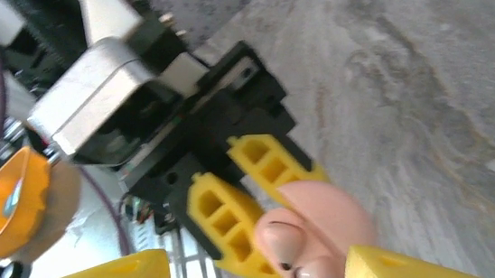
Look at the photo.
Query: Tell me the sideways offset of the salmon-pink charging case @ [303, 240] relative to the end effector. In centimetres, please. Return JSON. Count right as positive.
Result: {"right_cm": 2}
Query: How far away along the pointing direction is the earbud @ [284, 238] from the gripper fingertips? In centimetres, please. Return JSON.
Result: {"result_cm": 3}
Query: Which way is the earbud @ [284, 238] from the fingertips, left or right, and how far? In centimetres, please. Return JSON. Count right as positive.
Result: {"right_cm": 1}
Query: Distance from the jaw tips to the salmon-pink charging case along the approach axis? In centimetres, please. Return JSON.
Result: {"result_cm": 3}
